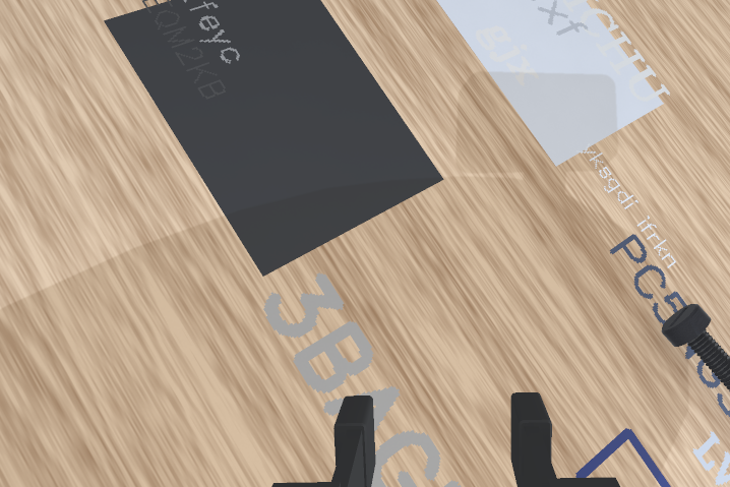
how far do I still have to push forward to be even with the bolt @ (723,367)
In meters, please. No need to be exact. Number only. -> 0.08
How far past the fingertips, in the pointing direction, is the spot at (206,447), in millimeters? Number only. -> 25
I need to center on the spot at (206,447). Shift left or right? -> left
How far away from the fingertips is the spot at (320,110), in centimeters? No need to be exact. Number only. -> 14
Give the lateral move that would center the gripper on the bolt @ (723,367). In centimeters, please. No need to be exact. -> right by 12
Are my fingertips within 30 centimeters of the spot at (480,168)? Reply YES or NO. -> YES.
